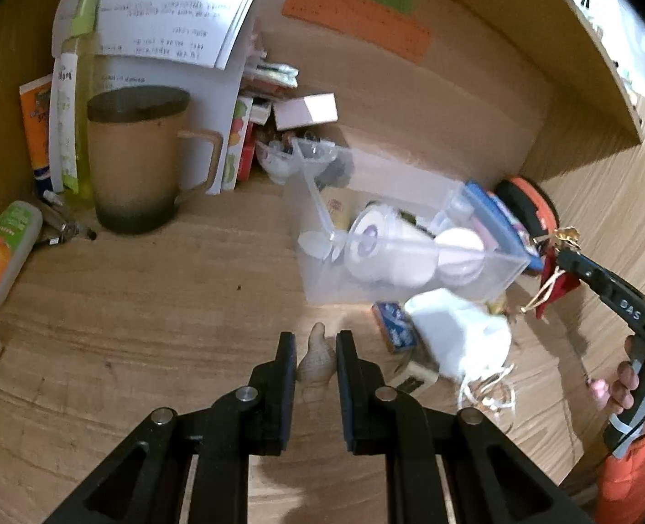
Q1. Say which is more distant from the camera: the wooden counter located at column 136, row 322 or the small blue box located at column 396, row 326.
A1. The small blue box

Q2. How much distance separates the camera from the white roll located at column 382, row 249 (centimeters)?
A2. 19 cm

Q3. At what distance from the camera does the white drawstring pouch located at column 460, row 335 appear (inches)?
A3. 8 in

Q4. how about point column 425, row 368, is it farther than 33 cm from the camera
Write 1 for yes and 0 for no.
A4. 0

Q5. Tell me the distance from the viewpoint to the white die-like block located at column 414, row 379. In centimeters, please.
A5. 17 cm

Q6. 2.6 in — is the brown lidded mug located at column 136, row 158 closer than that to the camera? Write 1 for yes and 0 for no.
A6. 0

